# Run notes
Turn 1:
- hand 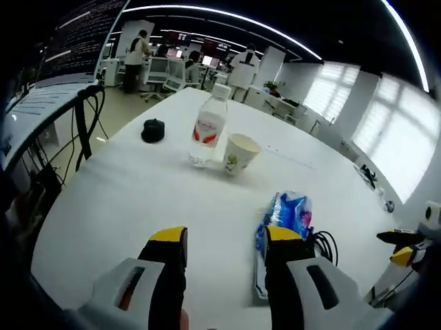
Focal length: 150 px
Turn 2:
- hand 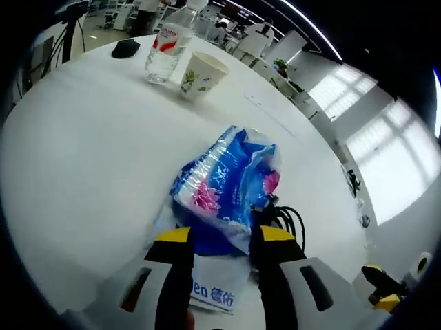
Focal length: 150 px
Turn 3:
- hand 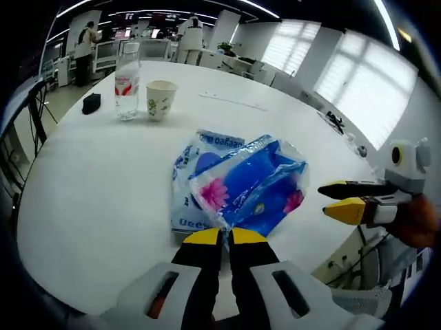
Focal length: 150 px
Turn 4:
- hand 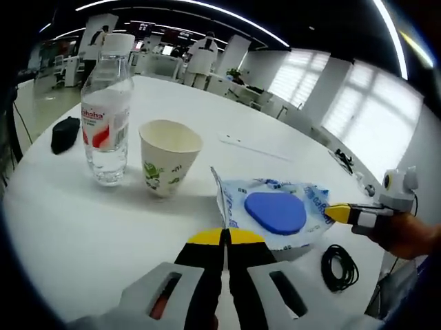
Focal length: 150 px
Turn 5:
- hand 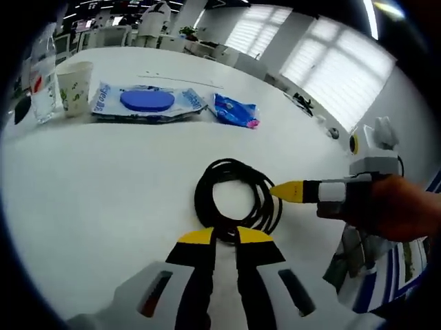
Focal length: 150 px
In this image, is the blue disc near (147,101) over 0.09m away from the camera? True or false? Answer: true
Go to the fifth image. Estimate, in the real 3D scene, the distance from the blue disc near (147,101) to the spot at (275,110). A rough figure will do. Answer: Close to 0.5m.
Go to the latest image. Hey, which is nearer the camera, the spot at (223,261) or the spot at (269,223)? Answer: The spot at (223,261), it seems.
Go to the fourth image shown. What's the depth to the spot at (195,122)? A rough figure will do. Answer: The depth is 0.4m.
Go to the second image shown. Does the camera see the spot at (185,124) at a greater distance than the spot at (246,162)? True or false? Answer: true
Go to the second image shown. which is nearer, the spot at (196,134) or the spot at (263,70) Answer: the spot at (196,134)
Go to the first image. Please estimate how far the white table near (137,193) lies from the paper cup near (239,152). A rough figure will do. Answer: It comes to 0.2m.
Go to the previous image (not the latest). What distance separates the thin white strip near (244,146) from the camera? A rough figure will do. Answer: It's about 0.4m away.
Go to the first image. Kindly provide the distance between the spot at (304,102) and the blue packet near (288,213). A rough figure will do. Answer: My estimate is 5.0m.
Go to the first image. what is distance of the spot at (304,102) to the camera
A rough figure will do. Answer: Roughly 4.0m from the viewpoint.
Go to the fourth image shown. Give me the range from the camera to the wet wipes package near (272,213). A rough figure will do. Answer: Depth: 0.2m.
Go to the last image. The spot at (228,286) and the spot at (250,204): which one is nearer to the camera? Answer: The spot at (228,286), by the look of it.
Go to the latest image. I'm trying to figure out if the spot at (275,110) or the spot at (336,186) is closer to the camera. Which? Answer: The nearer one is the spot at (336,186).
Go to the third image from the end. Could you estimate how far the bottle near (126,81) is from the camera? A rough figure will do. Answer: Estimated at 0.2m.
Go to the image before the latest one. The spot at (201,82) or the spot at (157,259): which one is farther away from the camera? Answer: The spot at (201,82), by depth.
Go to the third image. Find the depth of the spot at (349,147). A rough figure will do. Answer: That's 0.9m.
